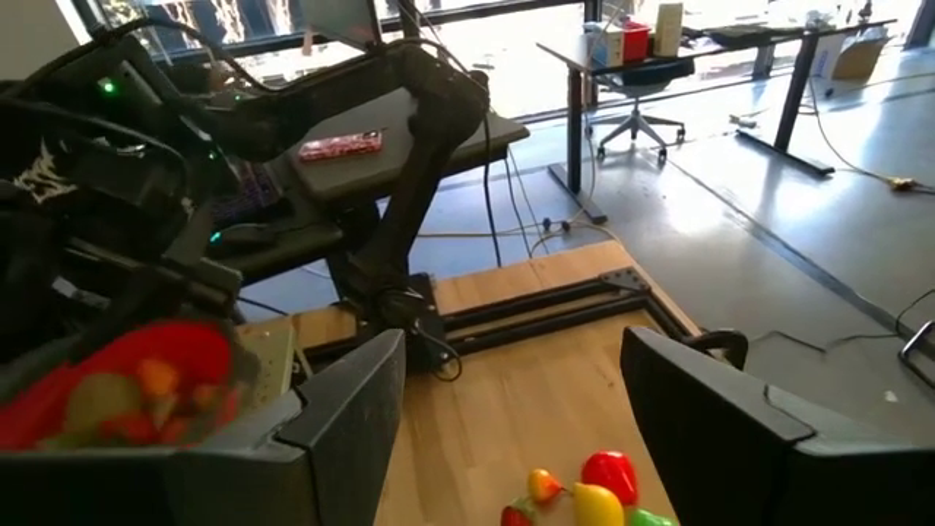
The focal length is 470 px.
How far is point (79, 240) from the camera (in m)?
0.343
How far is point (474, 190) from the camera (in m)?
3.006
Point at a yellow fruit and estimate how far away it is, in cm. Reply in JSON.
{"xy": [595, 498], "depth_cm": 45.1}
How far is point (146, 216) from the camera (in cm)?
34.1
